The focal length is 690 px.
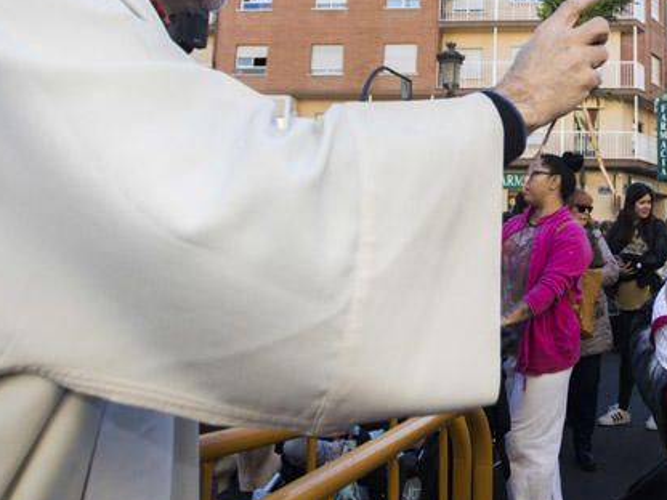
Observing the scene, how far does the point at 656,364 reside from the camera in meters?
1.91

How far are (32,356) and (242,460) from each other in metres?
2.07

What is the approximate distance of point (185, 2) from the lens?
52.9 inches

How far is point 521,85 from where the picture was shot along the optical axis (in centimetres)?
100

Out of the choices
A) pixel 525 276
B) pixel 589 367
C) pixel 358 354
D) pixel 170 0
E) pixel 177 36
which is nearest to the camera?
pixel 358 354

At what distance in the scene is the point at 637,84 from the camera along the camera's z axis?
25.8 meters

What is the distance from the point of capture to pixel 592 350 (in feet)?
16.6

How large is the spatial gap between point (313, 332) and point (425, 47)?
91.4ft

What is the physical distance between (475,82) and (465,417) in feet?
85.9

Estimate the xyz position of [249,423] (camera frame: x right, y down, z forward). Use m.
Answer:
(-0.09, 0.19, 0.79)

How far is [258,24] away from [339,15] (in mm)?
3374

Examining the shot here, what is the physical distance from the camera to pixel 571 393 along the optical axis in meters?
5.21

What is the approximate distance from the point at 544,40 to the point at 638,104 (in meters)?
28.8

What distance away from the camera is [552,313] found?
393 cm

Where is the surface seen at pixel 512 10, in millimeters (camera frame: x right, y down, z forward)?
(7189, -9681, 26560)

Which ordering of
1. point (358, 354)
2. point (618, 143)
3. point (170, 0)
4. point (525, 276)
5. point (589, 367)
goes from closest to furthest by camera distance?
point (358, 354) < point (170, 0) < point (525, 276) < point (589, 367) < point (618, 143)

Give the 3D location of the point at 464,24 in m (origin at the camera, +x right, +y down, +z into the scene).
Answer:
(5.30, -9.16, 27.09)

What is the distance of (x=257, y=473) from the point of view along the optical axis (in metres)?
2.83

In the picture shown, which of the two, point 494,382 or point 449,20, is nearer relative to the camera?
point 494,382

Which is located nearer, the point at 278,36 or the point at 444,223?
the point at 444,223

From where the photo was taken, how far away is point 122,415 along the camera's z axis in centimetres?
104

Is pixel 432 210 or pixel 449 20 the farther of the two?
pixel 449 20

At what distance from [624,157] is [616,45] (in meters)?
4.57
